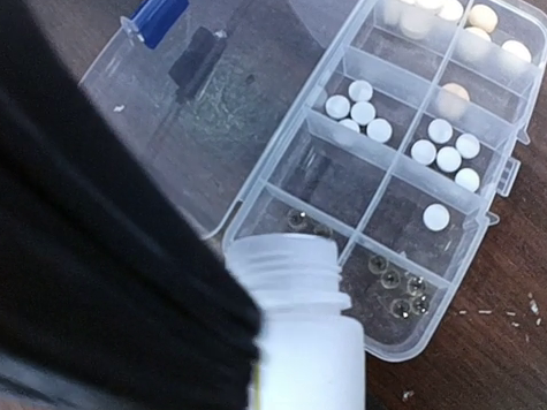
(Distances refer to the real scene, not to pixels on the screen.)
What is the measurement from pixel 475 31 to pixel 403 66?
0.106 ft

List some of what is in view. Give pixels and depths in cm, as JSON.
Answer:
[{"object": "pill box", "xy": [326, 177], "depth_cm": 12.5}]

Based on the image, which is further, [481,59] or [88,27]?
[88,27]

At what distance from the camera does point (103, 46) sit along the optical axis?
0.521 feet

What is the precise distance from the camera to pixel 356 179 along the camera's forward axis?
0.123 meters

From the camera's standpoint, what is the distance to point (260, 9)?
0.476 feet

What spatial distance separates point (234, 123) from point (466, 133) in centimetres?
8.1

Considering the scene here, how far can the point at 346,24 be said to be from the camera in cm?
12.6

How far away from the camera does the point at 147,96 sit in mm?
147

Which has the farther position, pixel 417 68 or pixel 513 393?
pixel 417 68

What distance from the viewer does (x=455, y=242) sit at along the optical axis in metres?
0.112

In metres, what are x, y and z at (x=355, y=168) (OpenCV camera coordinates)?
(0.026, -0.012, 0.124)

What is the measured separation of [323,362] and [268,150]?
7.2 centimetres

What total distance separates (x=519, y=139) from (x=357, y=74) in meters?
0.062

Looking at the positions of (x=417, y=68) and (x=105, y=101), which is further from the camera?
(x=105, y=101)

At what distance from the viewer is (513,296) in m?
0.107

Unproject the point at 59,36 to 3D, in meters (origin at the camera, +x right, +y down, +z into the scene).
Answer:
(-0.111, -0.086, 0.168)

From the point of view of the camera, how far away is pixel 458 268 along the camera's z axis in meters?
0.103
